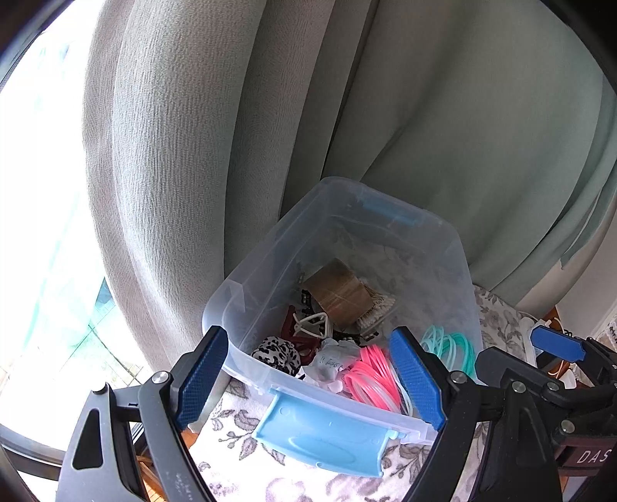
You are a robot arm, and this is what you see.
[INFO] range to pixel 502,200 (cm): 28.9
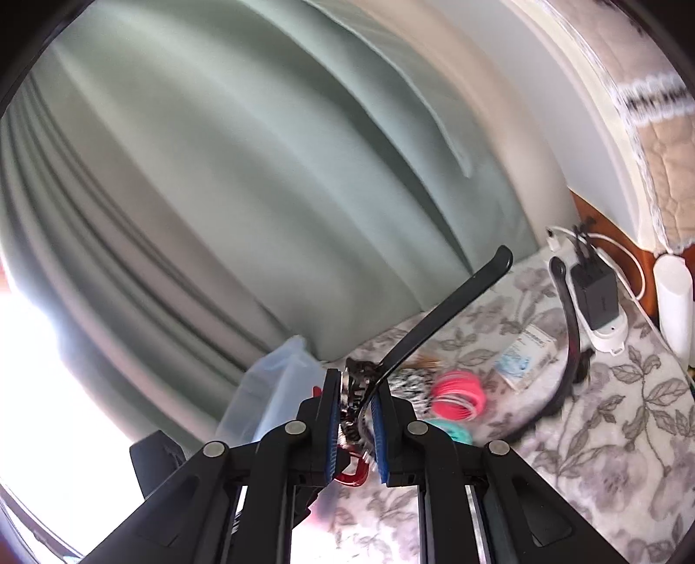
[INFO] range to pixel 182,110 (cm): 27.3
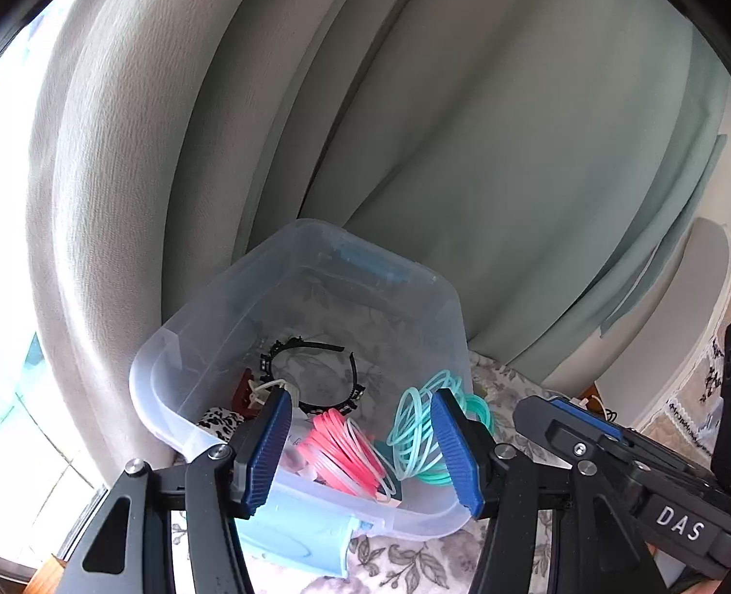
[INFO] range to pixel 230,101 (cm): 12.1
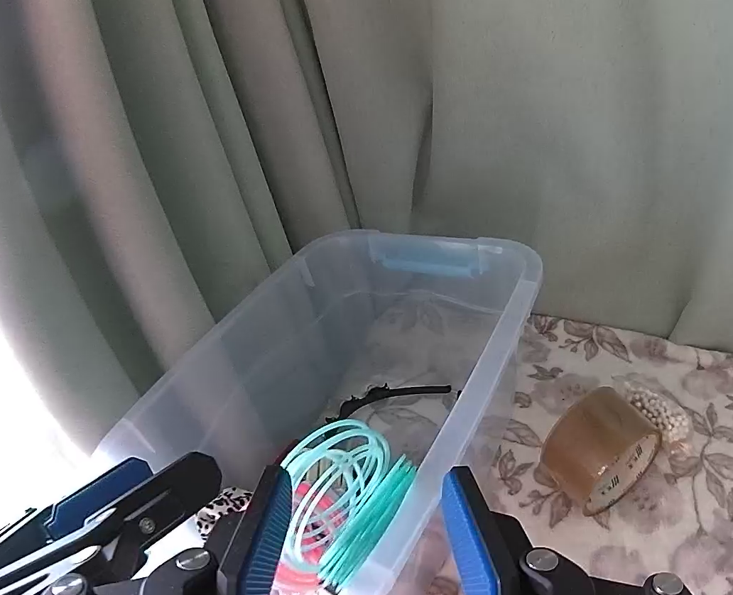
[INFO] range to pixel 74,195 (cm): 23.1
